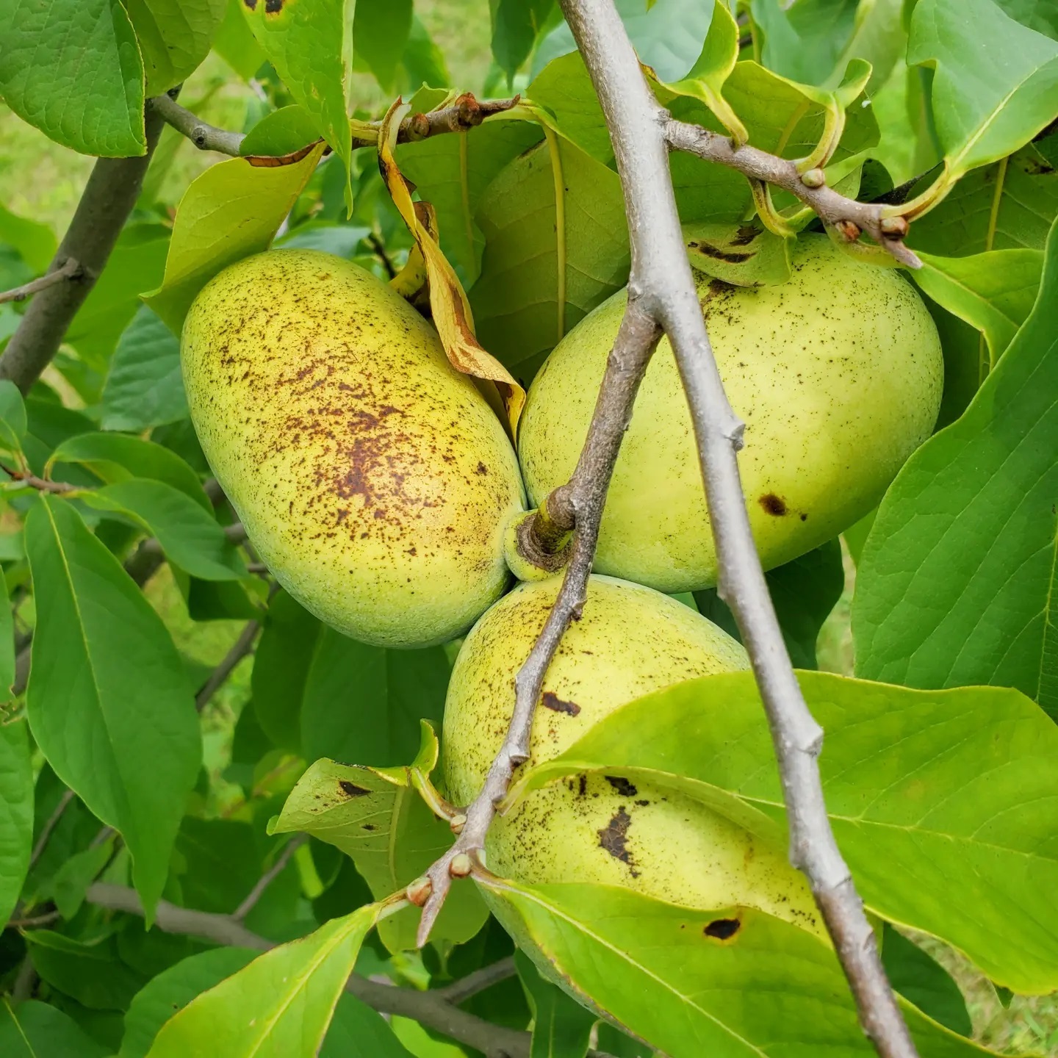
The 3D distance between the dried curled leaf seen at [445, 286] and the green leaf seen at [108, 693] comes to 0.171 meters.
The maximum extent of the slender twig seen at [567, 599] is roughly 0.146 meters.
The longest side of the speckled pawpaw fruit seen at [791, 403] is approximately 0.101 meters.
